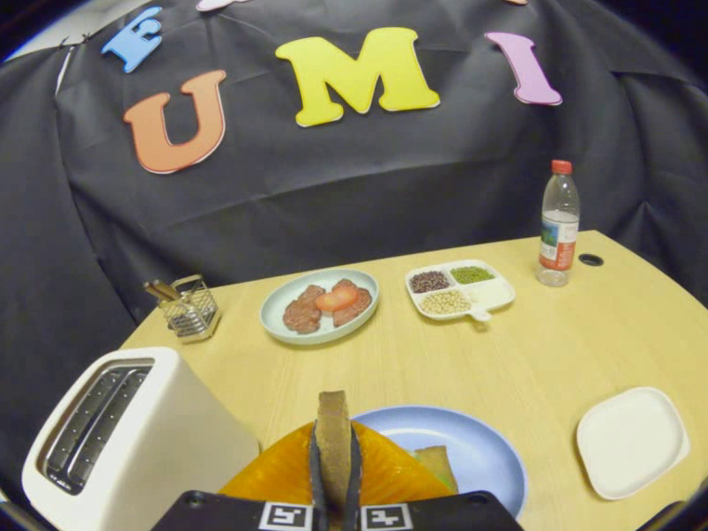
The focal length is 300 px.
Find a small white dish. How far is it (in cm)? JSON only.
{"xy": [323, 277], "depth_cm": 58.2}
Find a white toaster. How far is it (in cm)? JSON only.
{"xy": [141, 440], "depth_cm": 12.0}
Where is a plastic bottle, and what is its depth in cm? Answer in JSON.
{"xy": [558, 207], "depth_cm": 35.8}
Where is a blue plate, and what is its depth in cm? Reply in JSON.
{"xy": [418, 426], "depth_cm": 25.6}
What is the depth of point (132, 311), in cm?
81.2
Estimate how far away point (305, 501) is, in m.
0.071
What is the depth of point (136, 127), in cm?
54.3
